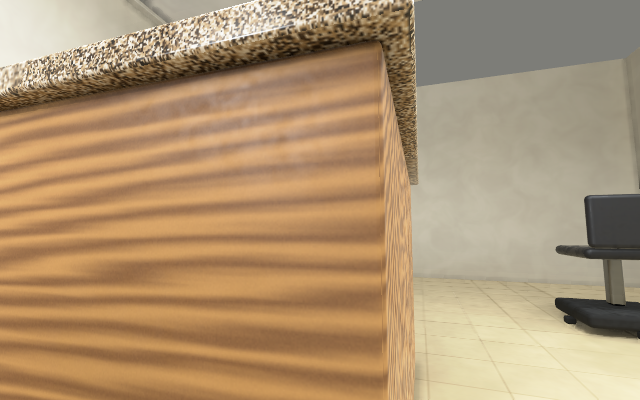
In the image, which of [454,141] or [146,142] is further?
[454,141]

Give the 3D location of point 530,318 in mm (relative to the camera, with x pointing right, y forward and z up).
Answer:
(1511, 2182, -851)

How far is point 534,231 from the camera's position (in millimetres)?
3771

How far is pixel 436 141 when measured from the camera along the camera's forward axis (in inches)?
166.83

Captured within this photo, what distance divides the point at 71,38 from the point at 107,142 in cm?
251.1

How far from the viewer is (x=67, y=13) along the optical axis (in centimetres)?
220.9

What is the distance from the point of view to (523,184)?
385.8 cm

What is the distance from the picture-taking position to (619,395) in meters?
1.156

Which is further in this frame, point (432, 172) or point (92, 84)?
point (432, 172)

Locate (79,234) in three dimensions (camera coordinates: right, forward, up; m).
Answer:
(-0.401, 0.507, -0.058)

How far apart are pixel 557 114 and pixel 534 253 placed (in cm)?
176.7

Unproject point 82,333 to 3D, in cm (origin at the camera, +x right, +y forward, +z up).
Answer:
(-37.7, 48.3, -21.2)

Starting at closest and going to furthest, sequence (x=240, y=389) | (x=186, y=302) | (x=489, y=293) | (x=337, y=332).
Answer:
(x=337, y=332)
(x=240, y=389)
(x=186, y=302)
(x=489, y=293)

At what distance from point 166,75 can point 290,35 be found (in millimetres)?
226

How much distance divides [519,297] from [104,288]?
3370 mm

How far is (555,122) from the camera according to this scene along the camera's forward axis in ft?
12.519

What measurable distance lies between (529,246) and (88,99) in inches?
176.45

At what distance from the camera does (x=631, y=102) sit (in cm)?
358.0

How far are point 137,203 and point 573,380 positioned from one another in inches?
68.30

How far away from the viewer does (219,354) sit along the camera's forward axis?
404 millimetres

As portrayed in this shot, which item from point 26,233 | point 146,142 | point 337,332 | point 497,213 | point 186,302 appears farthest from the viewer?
point 497,213

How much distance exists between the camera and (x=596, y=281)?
3.532 m

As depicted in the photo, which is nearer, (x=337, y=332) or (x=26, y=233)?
(x=337, y=332)
